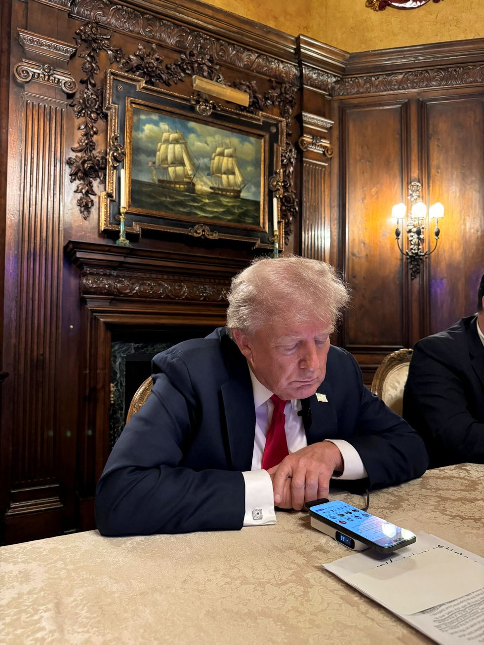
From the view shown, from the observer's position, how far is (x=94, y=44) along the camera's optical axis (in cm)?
371

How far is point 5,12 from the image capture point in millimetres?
3408

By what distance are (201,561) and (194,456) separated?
58 centimetres

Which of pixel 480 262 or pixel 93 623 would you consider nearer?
pixel 93 623

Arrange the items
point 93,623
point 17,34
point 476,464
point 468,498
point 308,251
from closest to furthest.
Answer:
point 93,623, point 468,498, point 476,464, point 17,34, point 308,251

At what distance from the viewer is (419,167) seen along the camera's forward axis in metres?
4.97

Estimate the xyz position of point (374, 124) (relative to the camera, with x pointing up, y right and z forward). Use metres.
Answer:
(2.15, 1.43, 5.05)

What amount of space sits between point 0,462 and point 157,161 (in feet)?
8.70

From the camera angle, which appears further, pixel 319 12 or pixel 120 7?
pixel 319 12

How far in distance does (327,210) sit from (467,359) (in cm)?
298

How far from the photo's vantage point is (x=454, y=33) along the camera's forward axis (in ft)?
16.3

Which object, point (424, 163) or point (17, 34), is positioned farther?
point (424, 163)

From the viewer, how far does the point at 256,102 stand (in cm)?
452

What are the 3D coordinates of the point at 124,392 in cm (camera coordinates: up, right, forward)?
(-60, -101, 401)

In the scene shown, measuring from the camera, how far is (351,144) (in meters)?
5.07

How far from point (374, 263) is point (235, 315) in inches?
151

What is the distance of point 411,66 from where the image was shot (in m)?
4.96

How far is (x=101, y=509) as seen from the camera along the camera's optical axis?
3.61 feet

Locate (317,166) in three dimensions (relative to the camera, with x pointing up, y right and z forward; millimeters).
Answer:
(1647, 792, 4906)

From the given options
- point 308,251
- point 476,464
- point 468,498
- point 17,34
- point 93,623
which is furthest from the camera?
point 308,251

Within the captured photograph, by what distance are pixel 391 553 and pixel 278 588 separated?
0.26m

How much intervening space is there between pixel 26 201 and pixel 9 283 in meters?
0.62

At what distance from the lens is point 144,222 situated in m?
3.90
